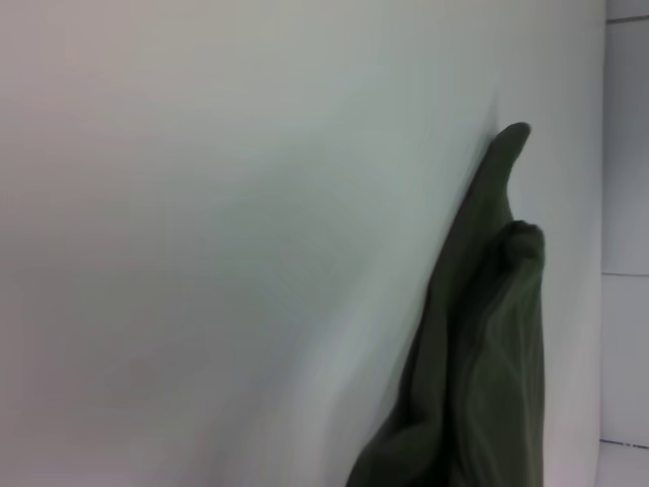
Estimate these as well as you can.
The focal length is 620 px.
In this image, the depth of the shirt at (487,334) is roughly 24 centimetres.
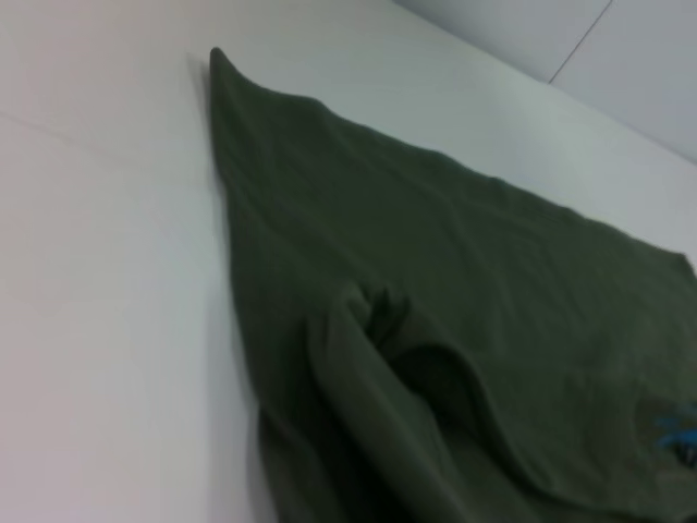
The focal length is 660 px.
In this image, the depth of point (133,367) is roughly 25 centimetres.
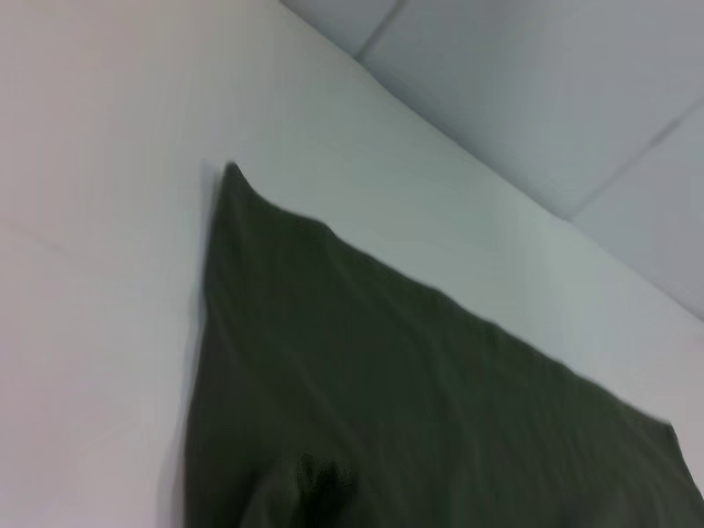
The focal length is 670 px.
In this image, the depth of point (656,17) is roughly 80 centimetres.
